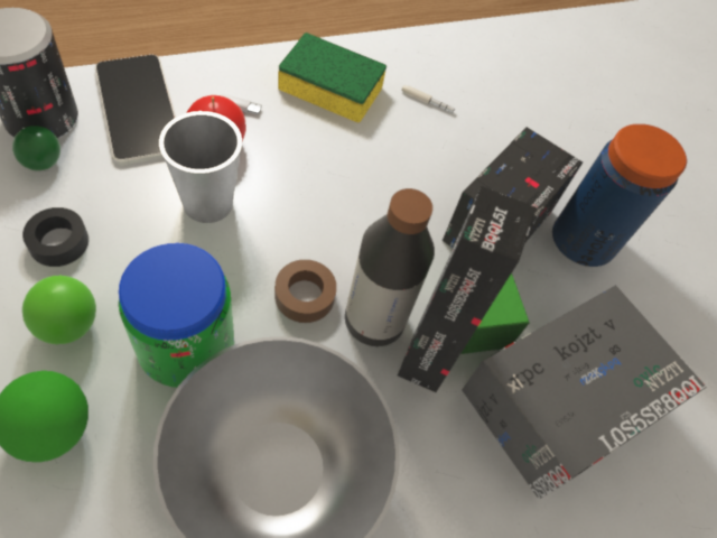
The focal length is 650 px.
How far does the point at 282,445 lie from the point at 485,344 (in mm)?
196

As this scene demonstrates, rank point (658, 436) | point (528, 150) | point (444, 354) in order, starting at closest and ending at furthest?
1. point (444, 354)
2. point (658, 436)
3. point (528, 150)

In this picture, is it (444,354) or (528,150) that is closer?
(444,354)

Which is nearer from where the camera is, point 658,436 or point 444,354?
point 444,354

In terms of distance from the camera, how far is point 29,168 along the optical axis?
24.21 inches

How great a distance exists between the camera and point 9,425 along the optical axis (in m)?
0.45

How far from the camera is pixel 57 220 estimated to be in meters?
0.59

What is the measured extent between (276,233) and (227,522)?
10.58 inches

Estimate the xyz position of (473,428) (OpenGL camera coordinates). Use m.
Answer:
(0.096, -0.134, -0.552)

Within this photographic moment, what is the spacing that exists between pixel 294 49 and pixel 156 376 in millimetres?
393

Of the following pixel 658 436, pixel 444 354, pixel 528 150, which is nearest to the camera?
pixel 444 354

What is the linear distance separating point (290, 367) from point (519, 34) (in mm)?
549

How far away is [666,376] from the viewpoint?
0.53m

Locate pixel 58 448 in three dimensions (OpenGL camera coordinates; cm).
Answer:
(-21.6, -13.0, -46.2)

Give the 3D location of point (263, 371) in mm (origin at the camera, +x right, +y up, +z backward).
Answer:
(-76, -83, -523)

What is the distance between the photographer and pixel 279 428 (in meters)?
0.53

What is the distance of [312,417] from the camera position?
0.53 m

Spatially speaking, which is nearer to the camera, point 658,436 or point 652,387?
point 652,387

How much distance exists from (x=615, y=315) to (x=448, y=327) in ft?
0.55

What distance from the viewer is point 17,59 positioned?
0.56 meters

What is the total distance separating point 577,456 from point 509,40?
0.54 metres

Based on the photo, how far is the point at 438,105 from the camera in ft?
2.43

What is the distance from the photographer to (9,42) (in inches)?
22.35
